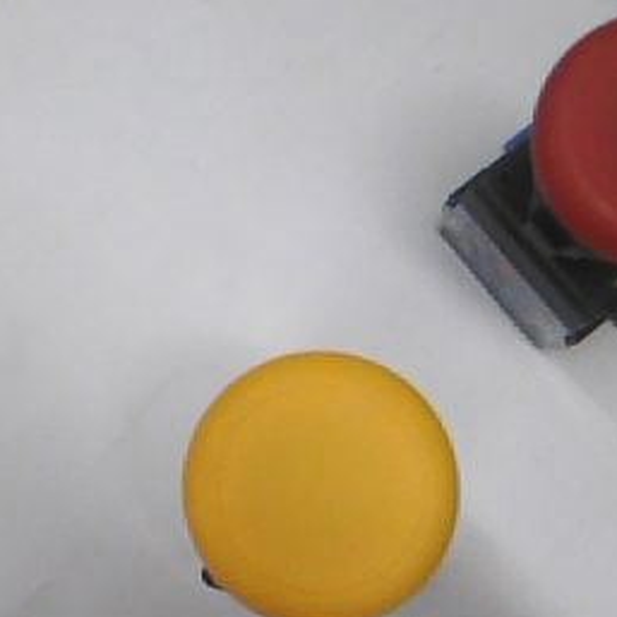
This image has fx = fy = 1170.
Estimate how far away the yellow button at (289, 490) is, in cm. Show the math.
Actual size ≈ 3.7 cm
Opposite edges: (186, 490), (457, 490)
Apparent size = 457 − 186 = 271 px
Distance = focal length × actual size / apparent size = 1170 × 3.7 / 271 = 16.0 cm
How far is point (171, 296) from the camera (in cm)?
23.9
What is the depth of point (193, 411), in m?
0.237
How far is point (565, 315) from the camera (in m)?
0.212
